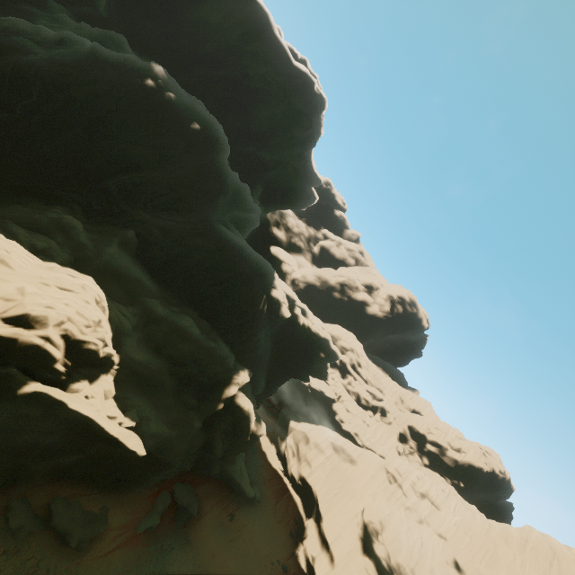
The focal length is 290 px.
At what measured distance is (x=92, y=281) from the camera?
1622 cm

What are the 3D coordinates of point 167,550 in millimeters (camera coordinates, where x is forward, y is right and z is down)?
(22359, -9328, 20438)

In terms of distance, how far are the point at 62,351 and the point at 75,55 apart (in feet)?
69.7

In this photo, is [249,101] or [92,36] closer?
[92,36]

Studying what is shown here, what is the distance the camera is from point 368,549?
30.6 m

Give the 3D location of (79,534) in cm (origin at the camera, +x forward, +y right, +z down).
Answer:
(1700, -1230, 1458)

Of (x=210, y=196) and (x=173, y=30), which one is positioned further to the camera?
(x=173, y=30)

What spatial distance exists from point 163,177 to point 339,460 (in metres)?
42.5

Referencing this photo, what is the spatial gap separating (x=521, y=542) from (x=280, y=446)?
3071cm

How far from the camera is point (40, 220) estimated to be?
59.9 ft

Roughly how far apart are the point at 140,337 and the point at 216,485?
63.1 ft

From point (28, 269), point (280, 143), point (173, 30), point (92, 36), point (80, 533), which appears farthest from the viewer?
point (280, 143)

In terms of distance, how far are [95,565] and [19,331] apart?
15942 millimetres

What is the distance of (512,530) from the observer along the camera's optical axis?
1350 inches

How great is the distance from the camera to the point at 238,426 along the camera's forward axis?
86.7 feet

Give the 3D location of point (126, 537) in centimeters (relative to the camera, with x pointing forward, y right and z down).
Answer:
(1917, -1075, 1669)

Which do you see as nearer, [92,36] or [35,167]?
[35,167]

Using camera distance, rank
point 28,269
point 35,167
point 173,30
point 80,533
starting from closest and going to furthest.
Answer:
point 28,269
point 80,533
point 35,167
point 173,30

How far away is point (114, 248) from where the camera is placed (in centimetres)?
2170

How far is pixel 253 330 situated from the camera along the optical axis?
104 ft

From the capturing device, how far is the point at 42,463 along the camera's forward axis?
1468cm

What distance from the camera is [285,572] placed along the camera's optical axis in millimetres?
28844

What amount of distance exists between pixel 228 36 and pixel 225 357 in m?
40.4
